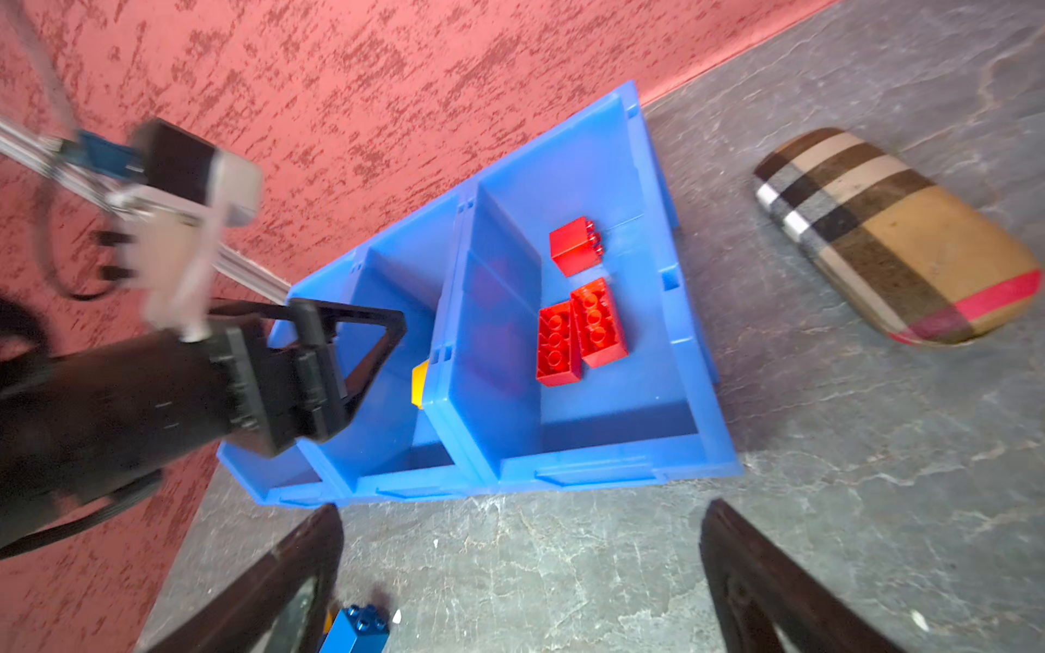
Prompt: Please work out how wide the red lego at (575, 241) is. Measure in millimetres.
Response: The width across the red lego at (575, 241) works out to 47 millimetres.

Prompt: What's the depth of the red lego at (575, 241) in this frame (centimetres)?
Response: In this image, the depth of the red lego at (575, 241) is roughly 33.5 centimetres.

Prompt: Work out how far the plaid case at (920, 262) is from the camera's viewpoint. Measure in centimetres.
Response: The plaid case at (920, 262) is at a depth of 18.7 centimetres.

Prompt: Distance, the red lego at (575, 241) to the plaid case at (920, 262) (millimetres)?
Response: Between the red lego at (575, 241) and the plaid case at (920, 262), the distance is 216 millimetres.

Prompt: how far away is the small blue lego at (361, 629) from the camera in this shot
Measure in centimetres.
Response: Seen from the camera, the small blue lego at (361, 629) lies at a depth of 28.3 centimetres.

